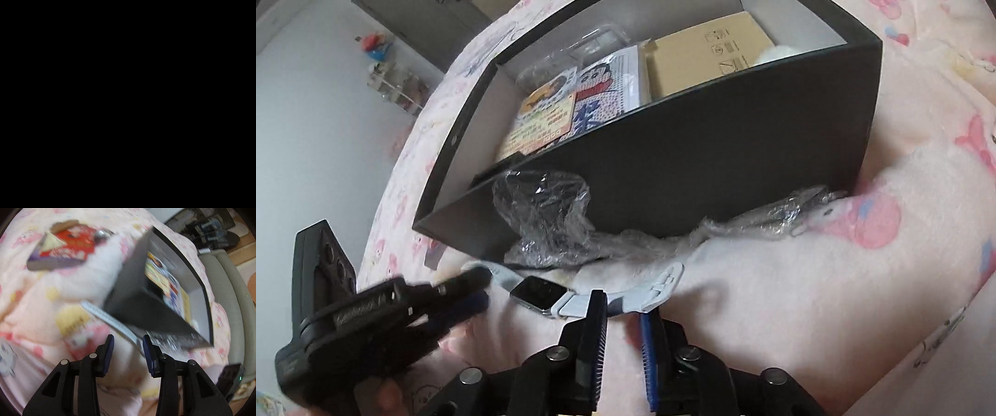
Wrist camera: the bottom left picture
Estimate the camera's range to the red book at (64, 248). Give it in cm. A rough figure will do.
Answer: Around 12 centimeters
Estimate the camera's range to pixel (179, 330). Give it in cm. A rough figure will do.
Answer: Around 12 centimeters
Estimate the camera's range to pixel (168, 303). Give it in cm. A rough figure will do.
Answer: Around 19 centimeters
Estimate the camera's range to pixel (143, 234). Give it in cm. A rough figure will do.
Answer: Around 27 centimeters
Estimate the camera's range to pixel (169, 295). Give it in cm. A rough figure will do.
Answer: Around 21 centimeters
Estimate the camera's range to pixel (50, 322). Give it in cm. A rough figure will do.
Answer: Around 9 centimeters
